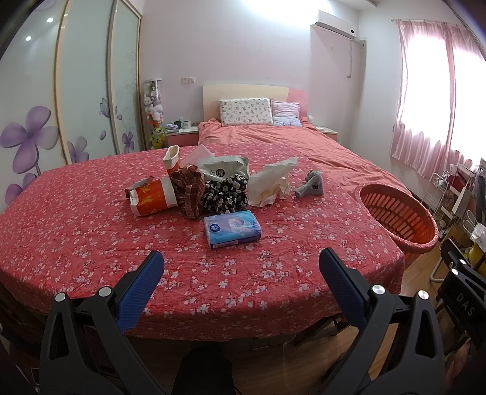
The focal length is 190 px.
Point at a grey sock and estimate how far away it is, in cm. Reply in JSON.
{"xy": [311, 184], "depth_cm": 35.9}
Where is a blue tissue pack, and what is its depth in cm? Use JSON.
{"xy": [232, 228], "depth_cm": 25.0}
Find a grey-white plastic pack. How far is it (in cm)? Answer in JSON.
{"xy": [223, 167], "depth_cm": 35.3}
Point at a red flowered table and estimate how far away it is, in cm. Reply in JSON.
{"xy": [91, 231], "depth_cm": 24.7}
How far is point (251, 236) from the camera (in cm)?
24.8
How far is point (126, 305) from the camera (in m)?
0.060
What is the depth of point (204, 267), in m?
0.217
